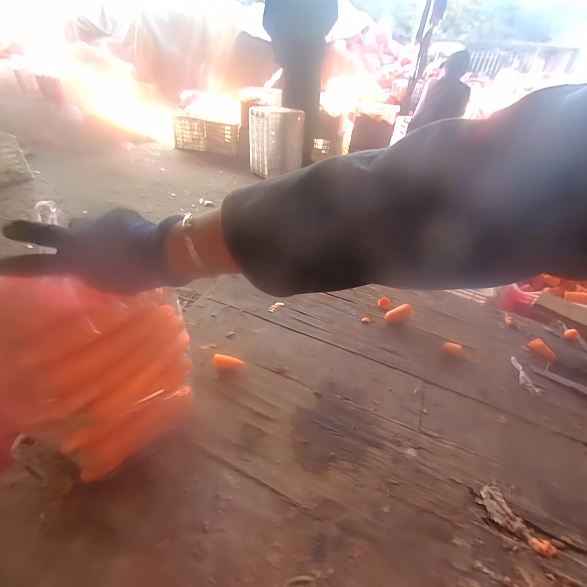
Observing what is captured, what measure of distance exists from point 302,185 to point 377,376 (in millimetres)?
538

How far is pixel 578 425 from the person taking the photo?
0.60m

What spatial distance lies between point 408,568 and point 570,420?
482 millimetres

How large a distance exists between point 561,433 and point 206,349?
758 millimetres

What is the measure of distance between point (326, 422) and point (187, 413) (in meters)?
0.26

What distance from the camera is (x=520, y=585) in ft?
1.31

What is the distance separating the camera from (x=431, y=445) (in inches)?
21.31

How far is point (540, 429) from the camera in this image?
1.935 ft

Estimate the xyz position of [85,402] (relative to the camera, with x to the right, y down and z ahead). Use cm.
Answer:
(-26.9, 14.1, 37.8)

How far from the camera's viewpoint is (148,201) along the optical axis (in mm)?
1919

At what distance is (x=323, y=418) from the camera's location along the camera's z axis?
56.8 centimetres

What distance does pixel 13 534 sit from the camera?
0.41 metres

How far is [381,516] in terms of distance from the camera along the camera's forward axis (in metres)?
0.45

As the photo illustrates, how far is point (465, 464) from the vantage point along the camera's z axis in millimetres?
518

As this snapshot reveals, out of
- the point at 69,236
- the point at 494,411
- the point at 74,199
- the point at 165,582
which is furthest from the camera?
the point at 74,199

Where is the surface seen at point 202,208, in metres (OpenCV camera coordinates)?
(-0.628, -0.588, 2.019)

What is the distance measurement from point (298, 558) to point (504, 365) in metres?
0.61

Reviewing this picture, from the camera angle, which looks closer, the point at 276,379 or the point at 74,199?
the point at 276,379

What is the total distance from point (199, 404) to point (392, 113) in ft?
8.14

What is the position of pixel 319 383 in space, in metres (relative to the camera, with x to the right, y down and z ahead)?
(0.055, 0.193, 0.628)

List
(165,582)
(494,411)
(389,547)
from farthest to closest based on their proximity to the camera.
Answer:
1. (494,411)
2. (389,547)
3. (165,582)

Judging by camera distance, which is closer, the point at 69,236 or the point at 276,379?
the point at 69,236

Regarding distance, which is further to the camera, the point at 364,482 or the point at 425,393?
the point at 425,393
